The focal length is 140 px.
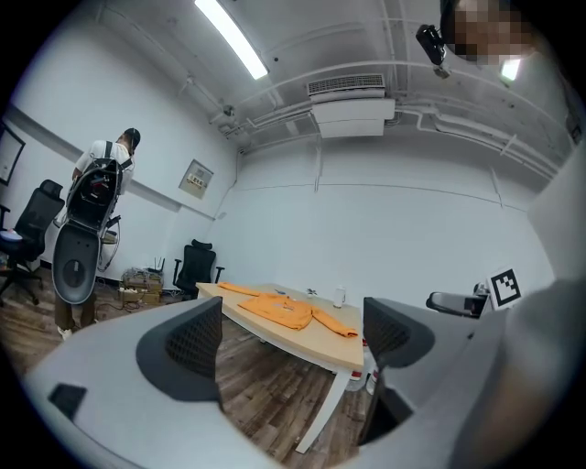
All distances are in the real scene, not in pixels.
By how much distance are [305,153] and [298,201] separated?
0.903 m

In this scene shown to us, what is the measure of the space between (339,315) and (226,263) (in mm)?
1830

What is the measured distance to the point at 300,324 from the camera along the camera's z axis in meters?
0.582

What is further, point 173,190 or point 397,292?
point 173,190

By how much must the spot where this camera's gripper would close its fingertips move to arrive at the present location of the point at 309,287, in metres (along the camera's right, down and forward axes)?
(0.146, 0.536, 1.351)

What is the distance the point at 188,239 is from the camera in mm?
1938

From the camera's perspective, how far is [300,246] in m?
1.638

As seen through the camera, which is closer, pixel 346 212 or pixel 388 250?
pixel 388 250

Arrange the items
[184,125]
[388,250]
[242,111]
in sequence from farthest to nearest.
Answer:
[242,111] → [184,125] → [388,250]

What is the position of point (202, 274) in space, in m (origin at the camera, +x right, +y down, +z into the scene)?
(-1.405, 0.615, 1.818)

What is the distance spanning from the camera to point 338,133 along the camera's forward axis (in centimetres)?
161.1

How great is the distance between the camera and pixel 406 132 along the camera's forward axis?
1.469 metres

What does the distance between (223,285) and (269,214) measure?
1264 millimetres

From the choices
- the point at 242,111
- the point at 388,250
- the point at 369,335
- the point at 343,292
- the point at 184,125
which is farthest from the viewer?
the point at 242,111

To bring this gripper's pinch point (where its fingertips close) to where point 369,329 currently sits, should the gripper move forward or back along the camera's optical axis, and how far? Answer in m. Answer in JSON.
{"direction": "back", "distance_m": 0.038}

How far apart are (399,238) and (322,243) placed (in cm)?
82.8

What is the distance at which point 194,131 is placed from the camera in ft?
5.356

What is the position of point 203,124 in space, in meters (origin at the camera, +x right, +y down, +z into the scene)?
(-1.565, -1.867, 1.722)

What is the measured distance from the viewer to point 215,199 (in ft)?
7.481

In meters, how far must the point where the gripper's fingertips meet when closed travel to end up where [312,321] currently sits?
0.720

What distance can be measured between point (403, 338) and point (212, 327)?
3.82 inches

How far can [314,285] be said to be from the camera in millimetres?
1447

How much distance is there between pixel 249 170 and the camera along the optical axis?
2.480m

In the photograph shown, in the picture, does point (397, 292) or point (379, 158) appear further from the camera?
point (379, 158)

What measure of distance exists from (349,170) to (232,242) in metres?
2.037

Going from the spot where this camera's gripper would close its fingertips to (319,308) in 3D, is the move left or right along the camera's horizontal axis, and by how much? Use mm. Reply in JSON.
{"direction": "right", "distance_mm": 166}

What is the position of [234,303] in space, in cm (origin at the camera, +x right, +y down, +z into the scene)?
(-32.9, 37.8, 66.5)
